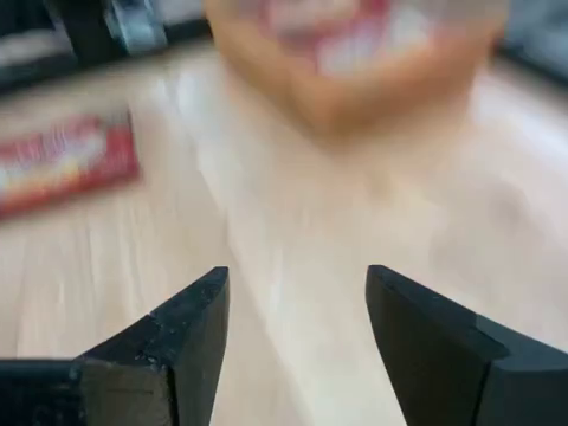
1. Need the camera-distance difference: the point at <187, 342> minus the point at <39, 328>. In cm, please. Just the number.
-15.2
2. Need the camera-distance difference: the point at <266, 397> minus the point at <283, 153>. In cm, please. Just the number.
-12.9
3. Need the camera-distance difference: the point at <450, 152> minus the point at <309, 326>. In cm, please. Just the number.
9.2
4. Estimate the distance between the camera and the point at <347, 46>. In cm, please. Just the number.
31.4
